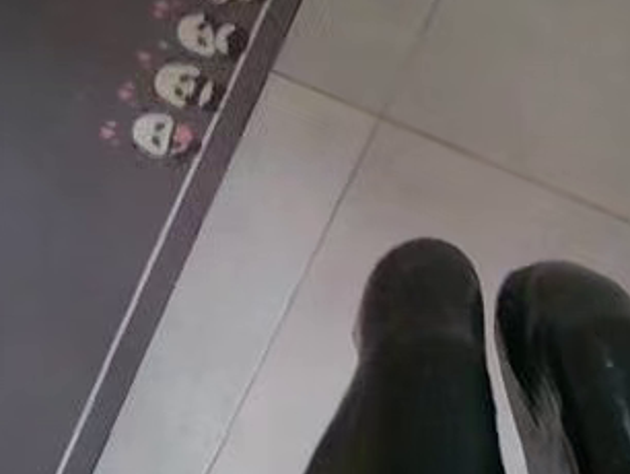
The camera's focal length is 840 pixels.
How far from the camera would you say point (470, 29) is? 708 millimeters
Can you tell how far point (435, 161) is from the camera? 690 millimeters
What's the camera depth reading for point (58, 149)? 781 millimeters
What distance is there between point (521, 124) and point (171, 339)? 344 millimeters
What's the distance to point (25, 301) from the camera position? 757 millimeters
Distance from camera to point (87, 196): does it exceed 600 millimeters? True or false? True
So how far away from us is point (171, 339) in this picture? 715 millimeters
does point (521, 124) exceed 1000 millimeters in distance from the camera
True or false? False
